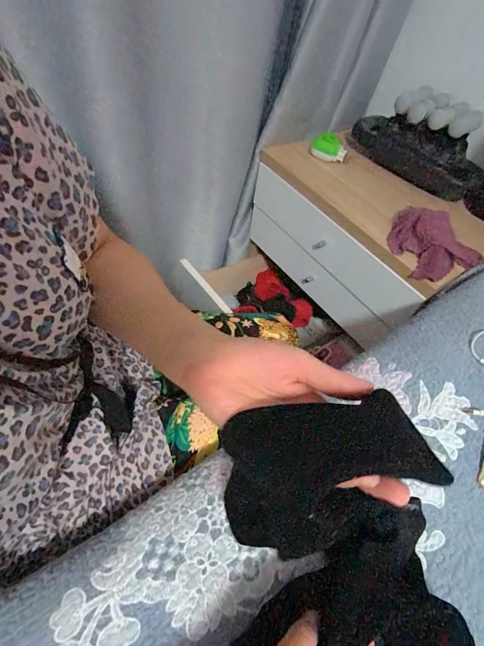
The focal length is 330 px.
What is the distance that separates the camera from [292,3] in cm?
48.4

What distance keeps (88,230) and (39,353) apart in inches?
4.55

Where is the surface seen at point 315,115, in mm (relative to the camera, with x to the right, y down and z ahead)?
(125, -324, 608)

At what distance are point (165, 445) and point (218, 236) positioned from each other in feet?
1.762

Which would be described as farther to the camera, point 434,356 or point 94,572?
point 434,356

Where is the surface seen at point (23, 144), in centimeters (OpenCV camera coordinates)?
(-13.1, -10.2, 23.0)

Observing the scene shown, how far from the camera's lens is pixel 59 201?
10.39 inches

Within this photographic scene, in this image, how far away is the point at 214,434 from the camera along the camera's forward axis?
386 mm

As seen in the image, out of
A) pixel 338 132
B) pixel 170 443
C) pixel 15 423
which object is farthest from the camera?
pixel 338 132

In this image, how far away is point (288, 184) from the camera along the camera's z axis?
2.168ft

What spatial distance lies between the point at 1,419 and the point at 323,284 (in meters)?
0.603

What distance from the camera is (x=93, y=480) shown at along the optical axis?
332 mm

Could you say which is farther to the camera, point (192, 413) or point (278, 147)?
point (278, 147)

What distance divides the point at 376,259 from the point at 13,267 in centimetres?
51.2

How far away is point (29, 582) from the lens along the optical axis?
10.01 inches

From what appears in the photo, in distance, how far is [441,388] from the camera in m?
0.371

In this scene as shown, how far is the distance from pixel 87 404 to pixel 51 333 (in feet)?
0.458

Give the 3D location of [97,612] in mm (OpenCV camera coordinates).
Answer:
(-112, 229, 230)

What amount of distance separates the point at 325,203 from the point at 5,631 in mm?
669

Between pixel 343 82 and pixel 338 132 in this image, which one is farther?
pixel 338 132

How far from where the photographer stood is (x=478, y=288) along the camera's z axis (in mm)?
469

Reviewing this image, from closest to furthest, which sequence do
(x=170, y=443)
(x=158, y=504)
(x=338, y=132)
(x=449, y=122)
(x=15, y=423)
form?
(x=15, y=423), (x=158, y=504), (x=170, y=443), (x=449, y=122), (x=338, y=132)

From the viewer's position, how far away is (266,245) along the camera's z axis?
2.581 ft
